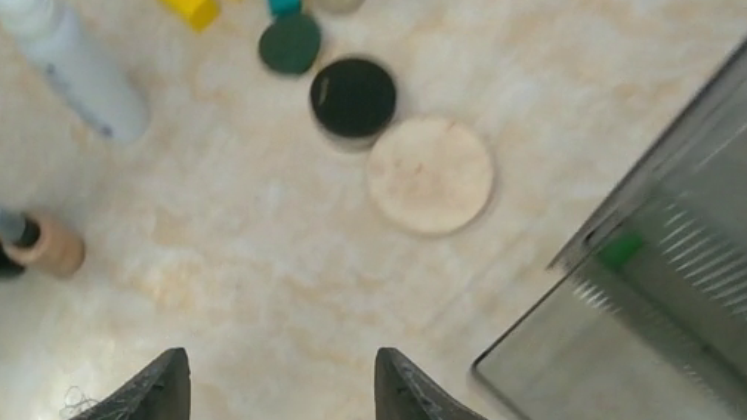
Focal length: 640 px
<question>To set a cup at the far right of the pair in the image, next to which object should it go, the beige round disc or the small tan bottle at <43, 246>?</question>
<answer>the beige round disc</answer>
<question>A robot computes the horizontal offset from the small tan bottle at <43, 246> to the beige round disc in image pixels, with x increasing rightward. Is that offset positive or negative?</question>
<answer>positive</answer>
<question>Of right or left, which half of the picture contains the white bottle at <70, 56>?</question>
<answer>left</answer>
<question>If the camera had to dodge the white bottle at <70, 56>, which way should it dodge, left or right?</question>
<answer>right</answer>
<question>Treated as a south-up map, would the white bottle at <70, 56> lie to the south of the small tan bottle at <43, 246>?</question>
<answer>yes</answer>
